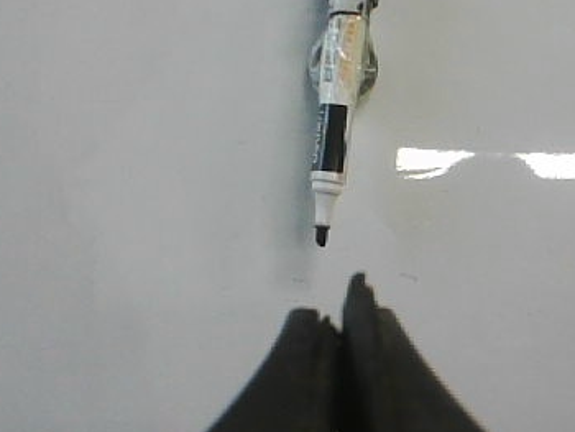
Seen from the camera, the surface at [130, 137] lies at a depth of 361 millimetres.
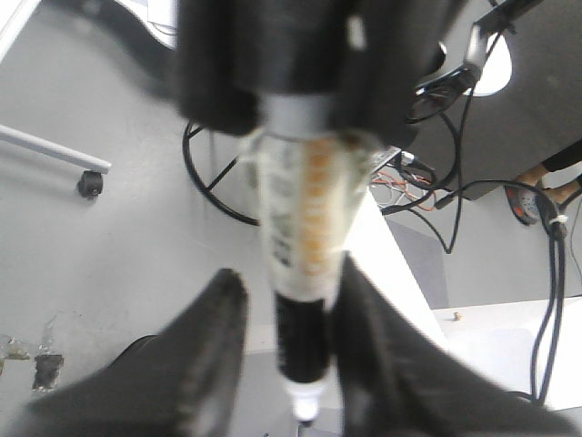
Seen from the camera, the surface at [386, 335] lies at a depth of 80 millimetres.
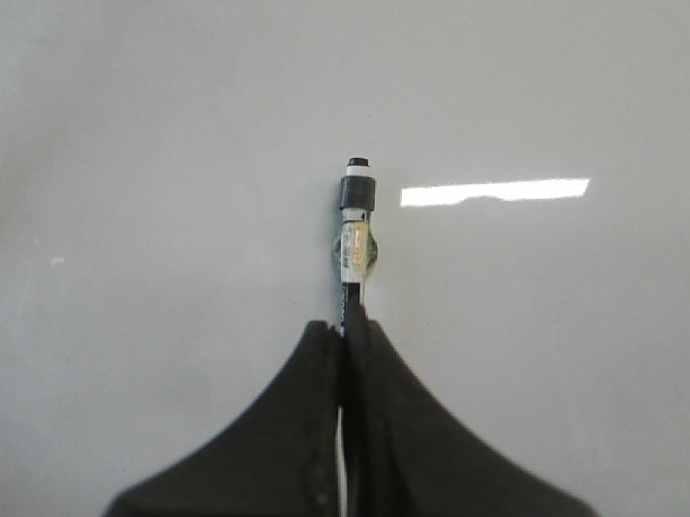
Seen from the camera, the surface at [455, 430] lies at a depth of 79 millimetres.
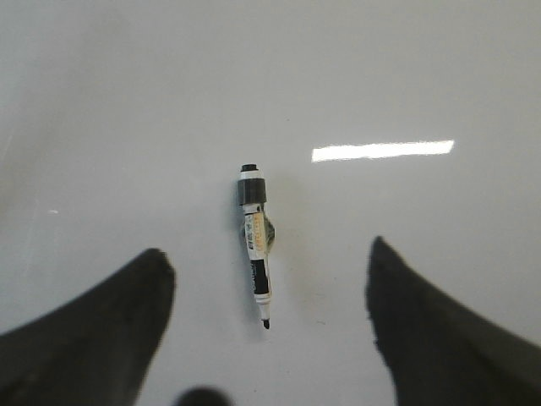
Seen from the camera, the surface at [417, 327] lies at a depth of 91 millimetres.
